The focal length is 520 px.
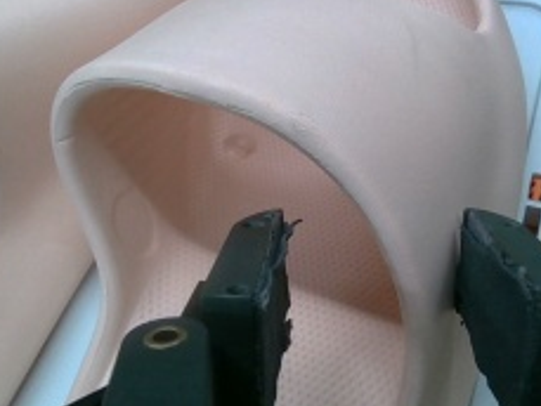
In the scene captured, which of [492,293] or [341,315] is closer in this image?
[492,293]

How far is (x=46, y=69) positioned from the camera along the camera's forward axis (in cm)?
15.8

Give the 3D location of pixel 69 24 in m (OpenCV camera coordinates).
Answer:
(-0.059, -0.053, 0.163)

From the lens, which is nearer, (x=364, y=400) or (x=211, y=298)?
(x=211, y=298)

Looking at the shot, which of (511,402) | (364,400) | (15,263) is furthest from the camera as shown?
(15,263)

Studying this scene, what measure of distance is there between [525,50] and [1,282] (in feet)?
0.615

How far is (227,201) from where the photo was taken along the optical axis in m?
0.175

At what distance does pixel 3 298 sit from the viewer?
16.1 cm

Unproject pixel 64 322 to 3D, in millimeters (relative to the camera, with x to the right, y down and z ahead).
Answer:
(-67, 40, 176)

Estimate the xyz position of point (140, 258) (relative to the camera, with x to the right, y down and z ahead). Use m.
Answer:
(-0.039, 0.017, 0.162)

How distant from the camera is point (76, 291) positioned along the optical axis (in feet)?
0.595

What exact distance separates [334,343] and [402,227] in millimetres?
71

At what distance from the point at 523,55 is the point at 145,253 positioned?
0.146 meters

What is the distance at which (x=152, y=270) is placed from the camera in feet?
0.546

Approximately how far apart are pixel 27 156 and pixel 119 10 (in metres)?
0.057

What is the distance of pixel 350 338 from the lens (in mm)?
144

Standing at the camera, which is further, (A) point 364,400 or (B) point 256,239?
(A) point 364,400

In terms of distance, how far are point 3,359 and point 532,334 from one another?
153 millimetres

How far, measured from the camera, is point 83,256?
0.588ft

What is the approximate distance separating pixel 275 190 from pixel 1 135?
80 millimetres

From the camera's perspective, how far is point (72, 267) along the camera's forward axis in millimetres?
175

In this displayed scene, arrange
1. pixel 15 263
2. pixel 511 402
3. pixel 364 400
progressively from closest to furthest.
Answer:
pixel 511 402, pixel 364 400, pixel 15 263

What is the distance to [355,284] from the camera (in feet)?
0.508
